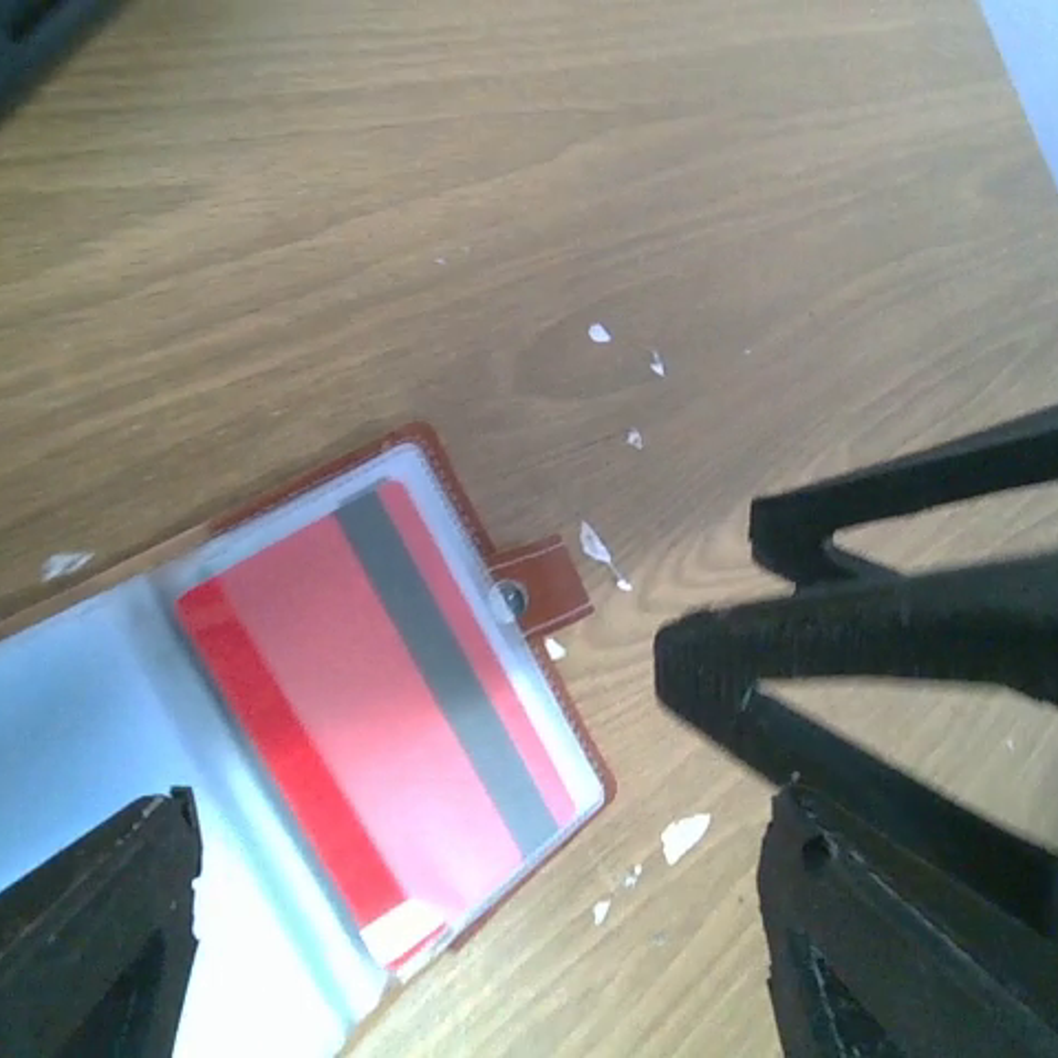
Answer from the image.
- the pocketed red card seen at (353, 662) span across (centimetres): 5.4
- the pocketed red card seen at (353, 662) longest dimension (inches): 3.4
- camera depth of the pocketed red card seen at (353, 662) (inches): 6.9
